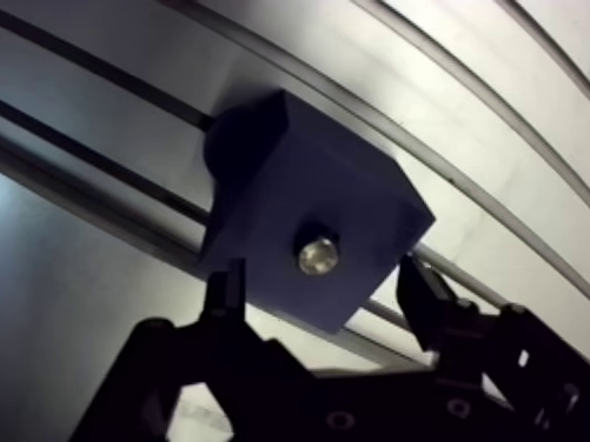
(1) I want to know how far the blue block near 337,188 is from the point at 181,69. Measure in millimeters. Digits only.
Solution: 105
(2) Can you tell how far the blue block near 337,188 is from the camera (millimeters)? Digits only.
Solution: 175
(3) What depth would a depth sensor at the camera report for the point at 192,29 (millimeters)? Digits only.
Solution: 206
